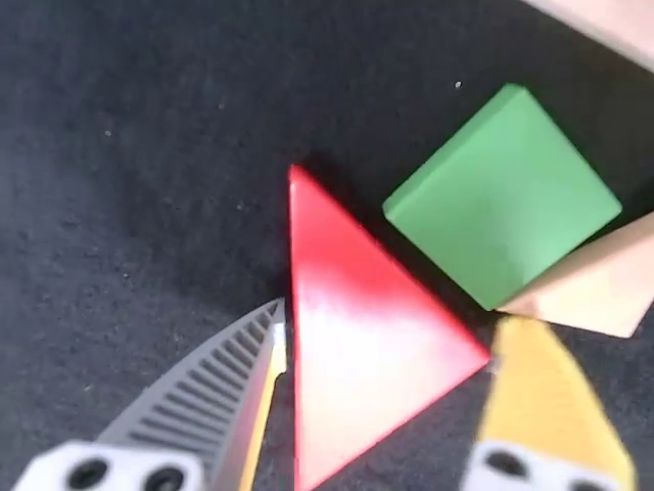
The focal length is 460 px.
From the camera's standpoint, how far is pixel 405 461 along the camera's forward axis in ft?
0.45

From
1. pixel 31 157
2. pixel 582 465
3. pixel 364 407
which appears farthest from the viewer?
pixel 364 407

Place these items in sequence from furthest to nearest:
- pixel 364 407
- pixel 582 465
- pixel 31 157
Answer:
pixel 364 407, pixel 31 157, pixel 582 465

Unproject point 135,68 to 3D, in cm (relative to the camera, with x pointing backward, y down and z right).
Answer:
(-9.1, -3.3, -3.5)

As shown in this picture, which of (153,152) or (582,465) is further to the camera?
(153,152)

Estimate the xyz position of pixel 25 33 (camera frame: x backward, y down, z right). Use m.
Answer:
(-0.085, -0.038, -0.053)

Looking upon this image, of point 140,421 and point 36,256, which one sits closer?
point 140,421

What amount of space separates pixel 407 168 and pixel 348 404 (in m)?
0.06

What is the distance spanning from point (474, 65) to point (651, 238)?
0.06 m

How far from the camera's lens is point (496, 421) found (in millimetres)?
85

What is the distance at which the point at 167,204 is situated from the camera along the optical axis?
10.3cm

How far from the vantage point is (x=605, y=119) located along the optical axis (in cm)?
9.5

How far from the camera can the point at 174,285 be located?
0.11 m

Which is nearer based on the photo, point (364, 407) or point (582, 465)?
point (582, 465)

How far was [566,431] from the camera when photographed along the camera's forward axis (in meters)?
0.08

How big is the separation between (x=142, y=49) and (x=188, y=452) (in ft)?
0.24

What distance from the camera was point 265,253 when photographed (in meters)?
0.11

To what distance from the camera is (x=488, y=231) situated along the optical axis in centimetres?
10.1

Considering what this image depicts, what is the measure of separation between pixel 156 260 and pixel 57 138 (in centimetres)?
3.2

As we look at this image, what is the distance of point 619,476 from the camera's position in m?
0.07

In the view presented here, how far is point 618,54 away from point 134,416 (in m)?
0.11

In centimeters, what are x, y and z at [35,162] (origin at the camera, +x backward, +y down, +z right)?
(-9.6, -1.6, -5.7)

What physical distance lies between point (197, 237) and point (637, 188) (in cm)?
9.9
